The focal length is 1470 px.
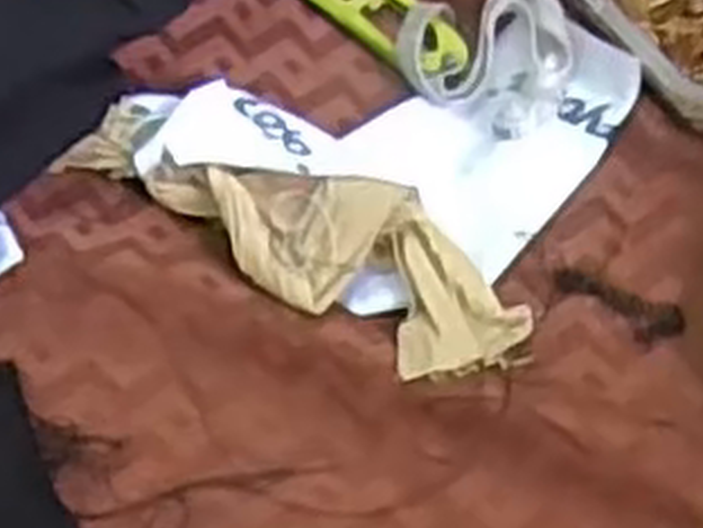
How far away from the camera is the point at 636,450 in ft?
1.172

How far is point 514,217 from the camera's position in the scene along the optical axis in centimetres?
39.1

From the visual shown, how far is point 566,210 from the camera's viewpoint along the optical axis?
0.394 meters

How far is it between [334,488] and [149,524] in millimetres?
46

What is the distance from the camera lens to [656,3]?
419mm

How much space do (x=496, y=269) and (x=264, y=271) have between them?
0.060 meters

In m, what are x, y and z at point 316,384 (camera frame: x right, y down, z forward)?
(-0.009, 0.031, 0.378)

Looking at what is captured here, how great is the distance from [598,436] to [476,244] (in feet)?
0.202

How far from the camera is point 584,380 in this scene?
1.214 feet

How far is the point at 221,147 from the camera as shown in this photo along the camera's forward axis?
39.0 centimetres

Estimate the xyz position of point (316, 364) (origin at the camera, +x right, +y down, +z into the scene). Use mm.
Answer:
(-9, 26, 377)

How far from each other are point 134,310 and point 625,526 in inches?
5.50

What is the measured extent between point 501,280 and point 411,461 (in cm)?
5.3

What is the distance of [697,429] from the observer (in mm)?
360

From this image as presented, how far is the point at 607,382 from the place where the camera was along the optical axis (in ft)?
1.212

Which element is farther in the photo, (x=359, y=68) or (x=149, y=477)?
(x=359, y=68)

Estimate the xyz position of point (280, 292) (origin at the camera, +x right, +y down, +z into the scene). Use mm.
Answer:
(-18, 7, 378)

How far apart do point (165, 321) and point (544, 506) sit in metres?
0.110

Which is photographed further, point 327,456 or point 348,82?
point 348,82

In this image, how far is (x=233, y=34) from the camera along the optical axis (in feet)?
1.435

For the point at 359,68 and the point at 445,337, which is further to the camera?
the point at 359,68
